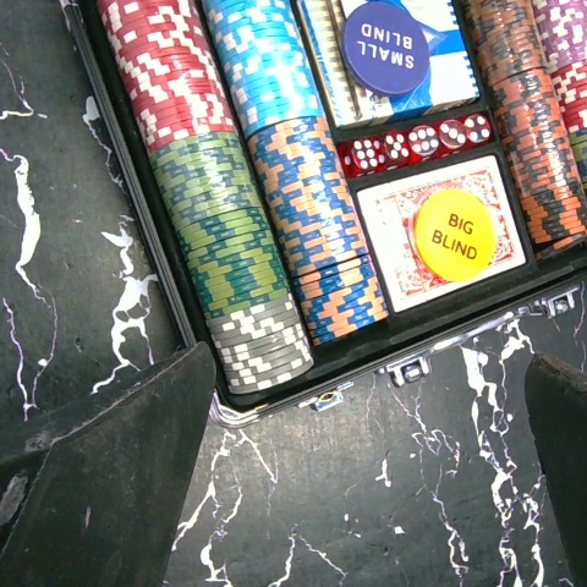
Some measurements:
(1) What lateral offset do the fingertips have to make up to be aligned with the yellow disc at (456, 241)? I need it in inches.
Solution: right by 1.8
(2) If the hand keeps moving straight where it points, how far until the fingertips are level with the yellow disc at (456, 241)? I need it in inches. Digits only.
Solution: 4.7
